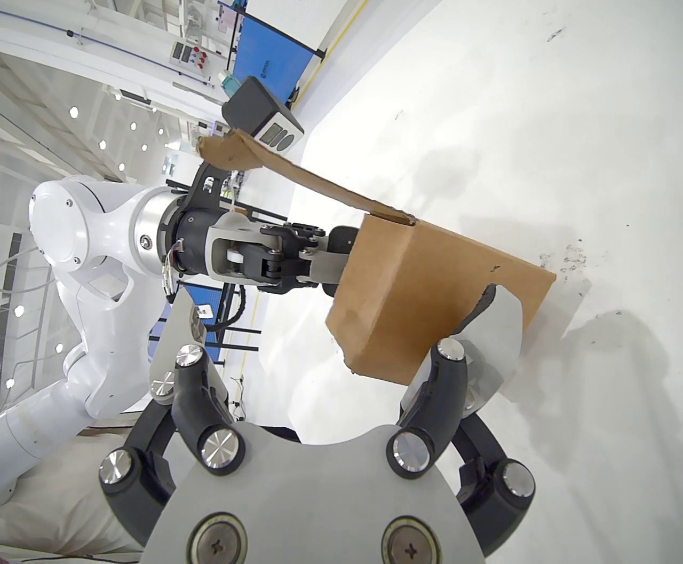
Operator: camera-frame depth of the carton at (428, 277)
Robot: I'd say 11.9 cm.
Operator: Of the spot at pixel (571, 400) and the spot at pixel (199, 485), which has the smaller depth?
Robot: The spot at pixel (199, 485) is closest.
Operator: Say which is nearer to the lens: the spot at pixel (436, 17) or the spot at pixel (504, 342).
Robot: The spot at pixel (504, 342) is closer.
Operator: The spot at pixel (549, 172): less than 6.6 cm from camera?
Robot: No
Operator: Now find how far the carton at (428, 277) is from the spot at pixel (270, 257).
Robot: It comes to 10.0 cm.
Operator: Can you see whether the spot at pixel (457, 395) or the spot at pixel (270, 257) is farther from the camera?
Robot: I think the spot at pixel (270, 257).
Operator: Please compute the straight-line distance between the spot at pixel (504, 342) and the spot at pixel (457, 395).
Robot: I get 2.8 cm.
